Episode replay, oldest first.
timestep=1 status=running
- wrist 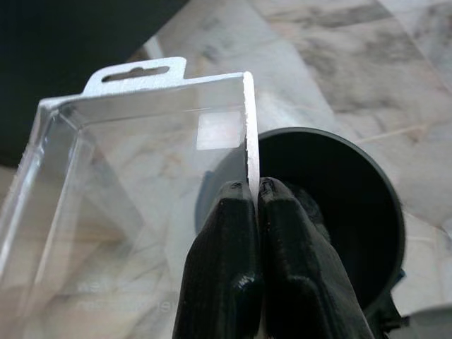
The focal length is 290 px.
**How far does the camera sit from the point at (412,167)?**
Looking through the camera, the point at (412,167) is about 726 mm away.

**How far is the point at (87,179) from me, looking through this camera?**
The point at (87,179) sits 153 mm from the camera.

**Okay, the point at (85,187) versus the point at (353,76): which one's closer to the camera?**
Comparing the point at (85,187) and the point at (353,76), the smaller distance from the camera belongs to the point at (85,187).

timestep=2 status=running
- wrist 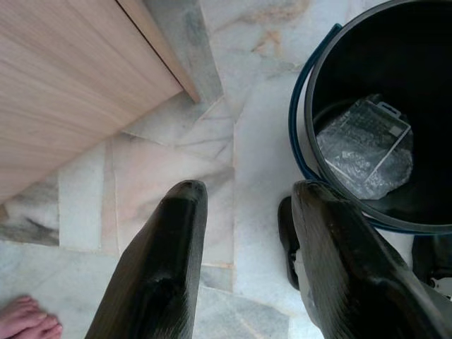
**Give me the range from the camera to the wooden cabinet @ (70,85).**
The camera sees the wooden cabinet @ (70,85) at a depth of 359 mm.

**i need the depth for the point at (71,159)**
From the lens, the point at (71,159) is about 592 mm away.

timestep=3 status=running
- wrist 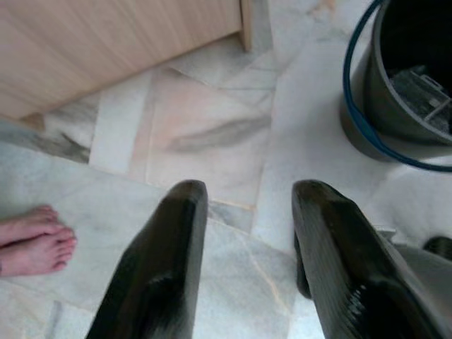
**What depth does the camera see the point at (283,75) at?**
The distance between the lens and the point at (283,75) is 665 mm.

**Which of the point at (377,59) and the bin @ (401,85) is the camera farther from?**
Between the bin @ (401,85) and the point at (377,59), the one that lies farther from the camera is the bin @ (401,85).

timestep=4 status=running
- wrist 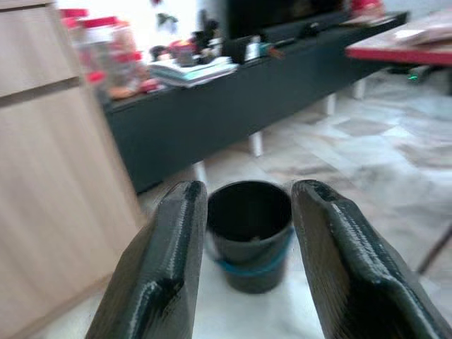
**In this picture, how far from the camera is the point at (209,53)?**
The depth of the point at (209,53) is 1117 mm.

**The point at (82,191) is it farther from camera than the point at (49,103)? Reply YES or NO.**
YES

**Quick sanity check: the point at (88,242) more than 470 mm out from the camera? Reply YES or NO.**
YES

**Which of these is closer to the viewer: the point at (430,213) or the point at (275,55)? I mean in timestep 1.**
Between the point at (430,213) and the point at (275,55), the one closer to the camera is the point at (430,213).

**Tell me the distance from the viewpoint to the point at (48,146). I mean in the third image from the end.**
The z-distance from the camera to the point at (48,146) is 476 mm.

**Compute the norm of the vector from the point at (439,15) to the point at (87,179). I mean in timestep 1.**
The point at (439,15) and the point at (87,179) sit about 1082 mm from each other.

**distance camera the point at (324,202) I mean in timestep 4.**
The scene depth at the point at (324,202) is 76 mm.

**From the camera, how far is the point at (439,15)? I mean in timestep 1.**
The point at (439,15) appears at a camera distance of 845 mm.

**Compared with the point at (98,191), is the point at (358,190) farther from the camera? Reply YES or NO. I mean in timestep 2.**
NO

